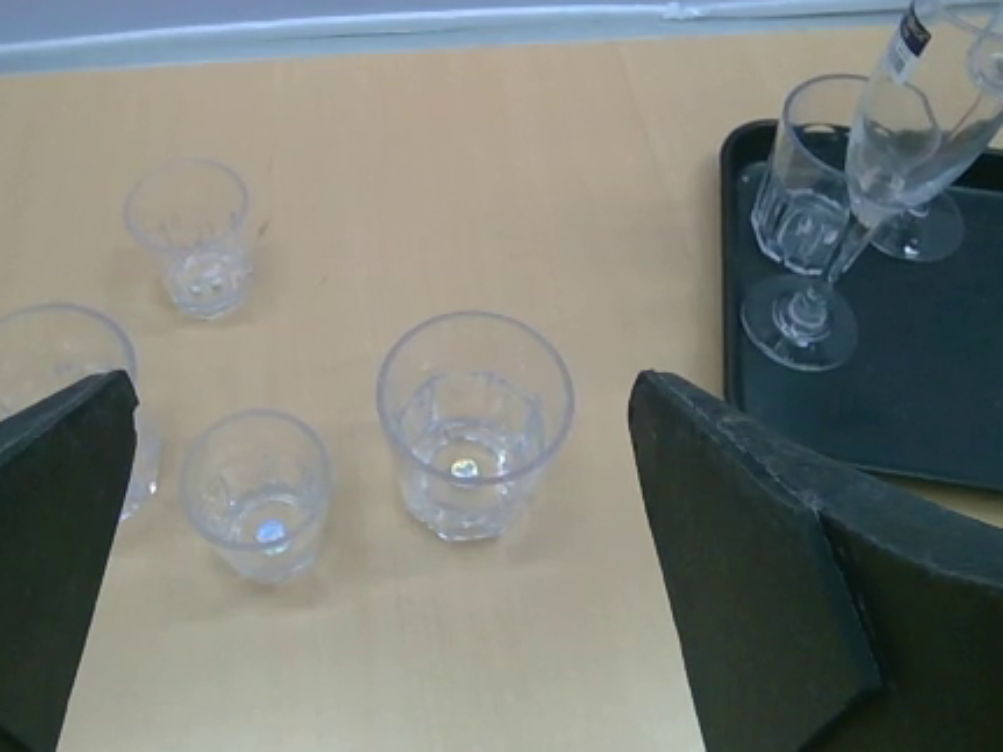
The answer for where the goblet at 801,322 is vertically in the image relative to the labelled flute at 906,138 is down.
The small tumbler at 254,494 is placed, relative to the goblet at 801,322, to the left in this shot.
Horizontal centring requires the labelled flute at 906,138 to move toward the left.
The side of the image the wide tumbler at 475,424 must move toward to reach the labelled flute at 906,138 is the right.
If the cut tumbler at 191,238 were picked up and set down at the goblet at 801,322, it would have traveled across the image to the right.
